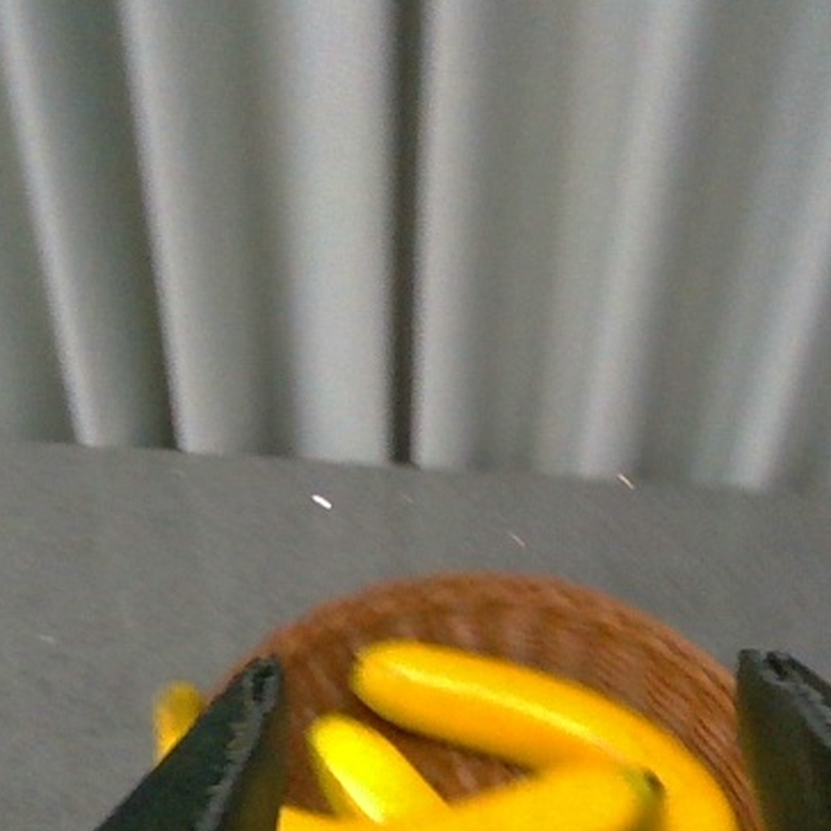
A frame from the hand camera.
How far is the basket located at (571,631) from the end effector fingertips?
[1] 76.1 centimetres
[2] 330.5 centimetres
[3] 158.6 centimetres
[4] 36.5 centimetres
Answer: 4
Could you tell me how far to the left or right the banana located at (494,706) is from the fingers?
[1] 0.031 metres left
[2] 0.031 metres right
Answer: 2
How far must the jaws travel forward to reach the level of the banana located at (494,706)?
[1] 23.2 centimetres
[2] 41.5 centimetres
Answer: 1
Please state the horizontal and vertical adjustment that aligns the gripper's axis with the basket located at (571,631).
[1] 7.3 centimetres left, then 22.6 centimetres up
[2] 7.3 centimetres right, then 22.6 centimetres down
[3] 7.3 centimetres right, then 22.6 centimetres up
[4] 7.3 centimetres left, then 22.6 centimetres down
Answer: 2
